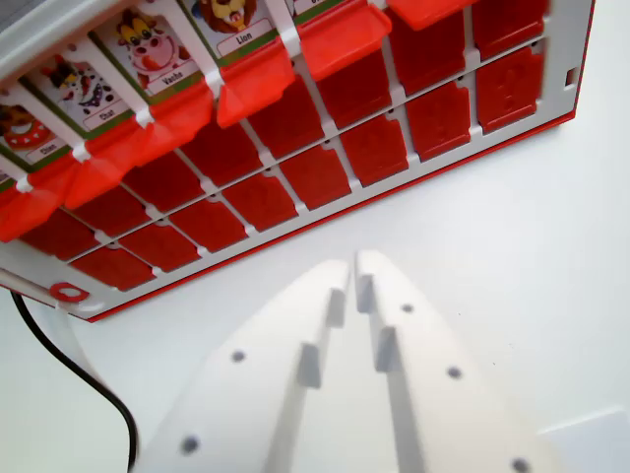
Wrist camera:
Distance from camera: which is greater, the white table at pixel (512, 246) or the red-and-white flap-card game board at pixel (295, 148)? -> The white table
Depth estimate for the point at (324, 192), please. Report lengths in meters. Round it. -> 0.18 meters
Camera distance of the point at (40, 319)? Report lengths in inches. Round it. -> 9 inches
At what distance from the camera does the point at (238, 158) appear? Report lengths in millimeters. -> 153 millimeters
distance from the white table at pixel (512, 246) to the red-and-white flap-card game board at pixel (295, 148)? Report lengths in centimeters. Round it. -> 13 centimeters
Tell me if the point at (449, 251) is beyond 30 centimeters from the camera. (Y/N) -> N
